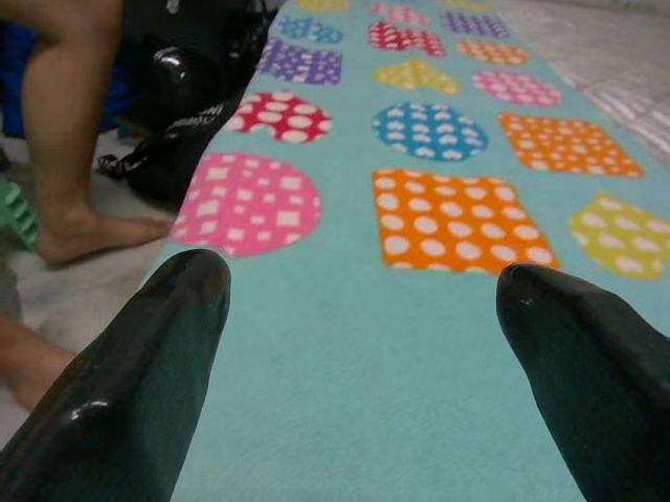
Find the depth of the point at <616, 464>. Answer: The range from the camera to the point at <616, 464> is 6.3 centimetres.
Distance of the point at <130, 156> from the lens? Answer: The point at <130, 156> lies at roughly 97.6 centimetres from the camera.
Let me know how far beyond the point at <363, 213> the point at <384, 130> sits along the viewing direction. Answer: The range offset of the point at <384, 130> beyond the point at <363, 213> is 12.3 centimetres.
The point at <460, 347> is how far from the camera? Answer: Relative to the camera, the point at <460, 347> sits at a depth of 25.8 centimetres.
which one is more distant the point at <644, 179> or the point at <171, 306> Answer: When the point at <644, 179> and the point at <171, 306> are compared by camera distance, the farther is the point at <644, 179>.
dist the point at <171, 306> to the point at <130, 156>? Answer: Between the point at <171, 306> and the point at <130, 156>, the distance is 103.6 centimetres.
